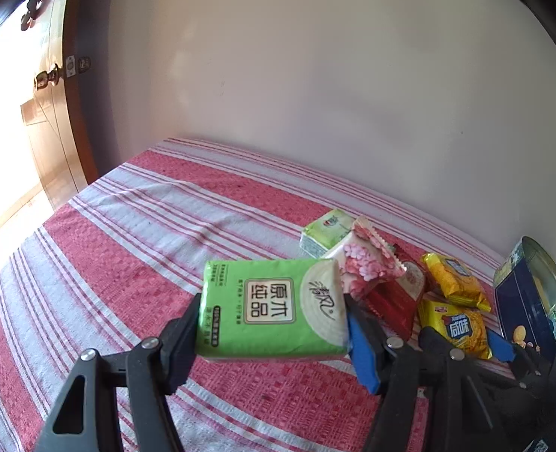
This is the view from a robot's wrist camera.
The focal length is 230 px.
camera range to the point at (166,119) (inches) = 16
the point at (157,71) range from camera (inches) = 13
farthest of the point at (258,299) and the point at (185,60) = point at (185,60)
the point at (258,181) range from camera (inches) = 11
lens-to-point at (257,189) distance (inches) = 11
camera-to-point at (366,174) distance (inches) = 13
